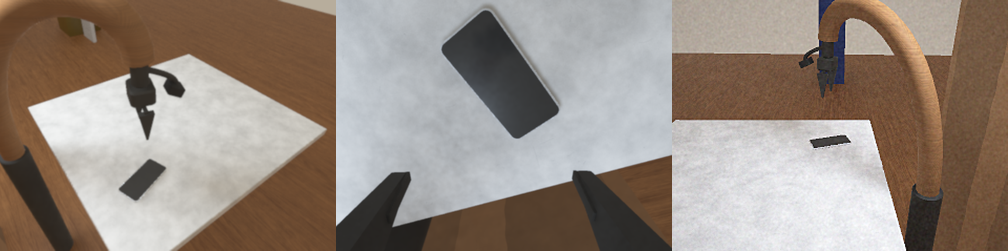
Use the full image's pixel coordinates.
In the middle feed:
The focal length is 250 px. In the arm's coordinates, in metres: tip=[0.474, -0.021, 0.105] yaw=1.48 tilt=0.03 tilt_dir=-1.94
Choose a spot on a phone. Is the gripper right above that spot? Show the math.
Phone: at (499, 74)
Spot straight below the gripper: (497, 73)
Gap right in the picture ≈ 0.003 m
Gap up in the picture ≈ -0.002 m
Picture right, in the arm's axes = (cos(yaw), sin(yaw)) = (cos(1.48), sin(1.48)) = (0.091, 0.996)
Picture up, in the arm's axes = (-sin(yaw), cos(yaw)) = (-0.996, 0.091)
Move = gap right × picture right + gap up × picture up = 0.003 × (0.091, 0.996) + (-0.002) × (-0.996, 0.091) = (0.002, 0.003) m
Goal = tip + move = (0.474, -0.021) + (0.002, 0.003) = (0.476, -0.018) m
Length of the move = √(0.002² + 0.003²) = 0.004 m
Lined up (within 0.02 m)? 0.004 < 0.02, so yes
